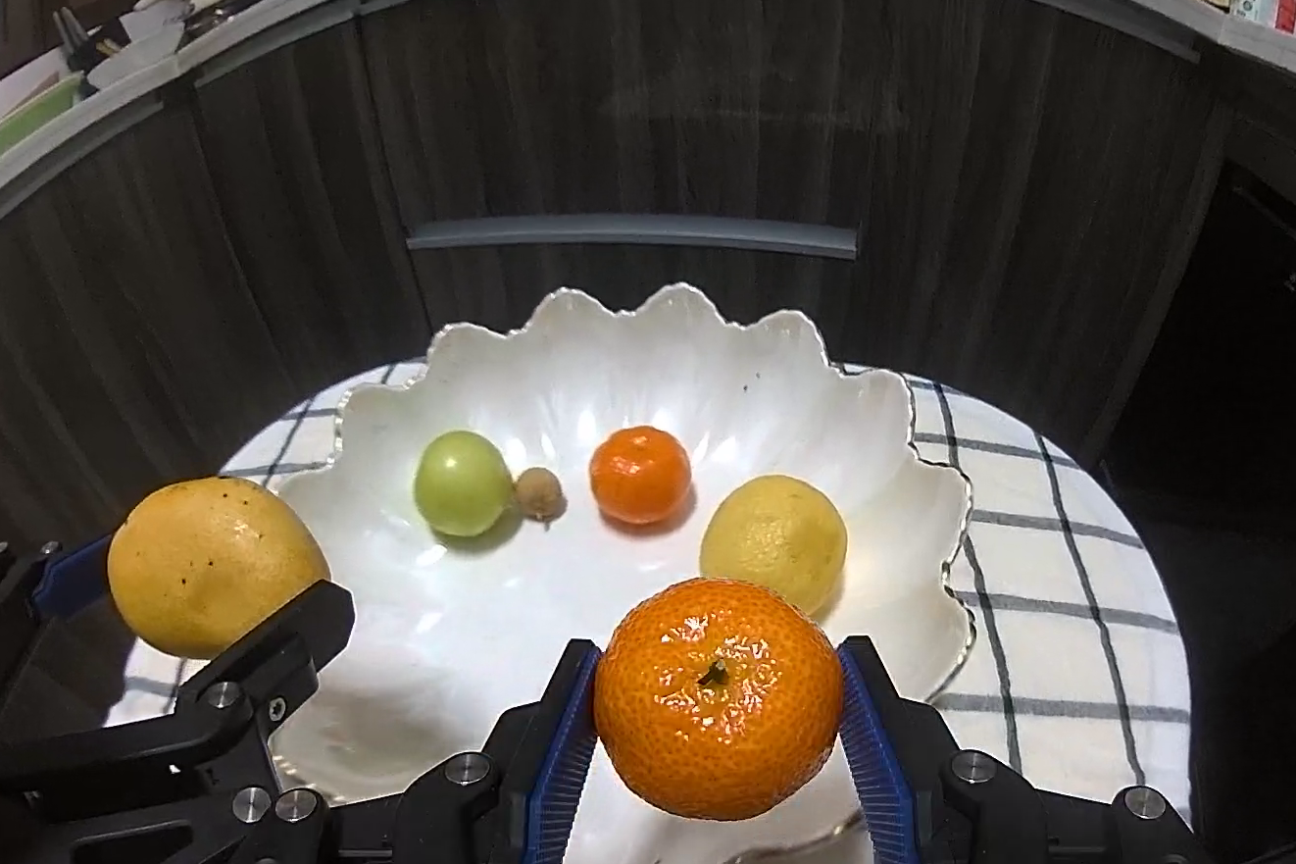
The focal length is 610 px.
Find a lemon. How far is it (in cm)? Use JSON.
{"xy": [775, 533], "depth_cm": 21.5}
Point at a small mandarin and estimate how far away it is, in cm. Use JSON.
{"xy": [716, 687], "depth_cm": 9.5}
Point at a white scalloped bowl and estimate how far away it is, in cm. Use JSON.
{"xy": [460, 631], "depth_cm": 24.6}
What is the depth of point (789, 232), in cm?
64.2
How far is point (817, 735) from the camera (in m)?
0.098
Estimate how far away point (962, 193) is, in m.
0.567
